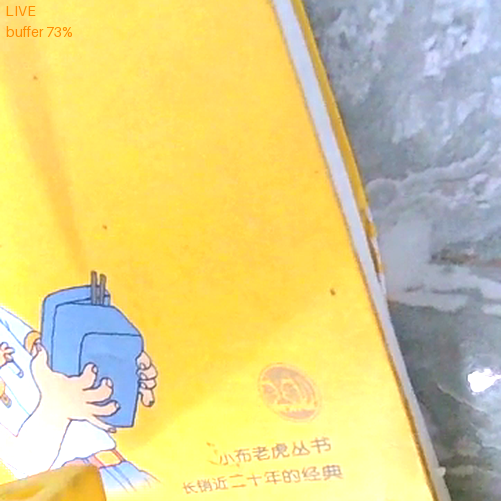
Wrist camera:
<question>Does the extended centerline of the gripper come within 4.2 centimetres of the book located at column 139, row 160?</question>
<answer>No</answer>
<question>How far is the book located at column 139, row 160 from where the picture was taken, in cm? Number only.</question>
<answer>7.1</answer>
